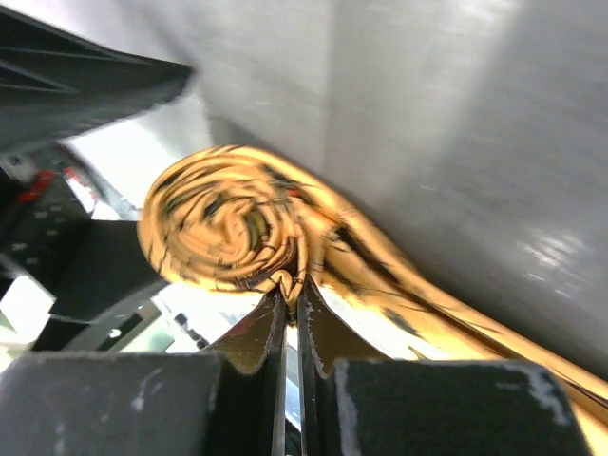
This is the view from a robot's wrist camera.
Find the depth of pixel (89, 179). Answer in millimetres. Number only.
477
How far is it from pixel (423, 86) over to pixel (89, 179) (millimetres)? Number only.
505
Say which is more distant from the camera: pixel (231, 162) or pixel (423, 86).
pixel (231, 162)
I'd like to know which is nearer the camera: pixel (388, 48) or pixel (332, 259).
pixel (388, 48)
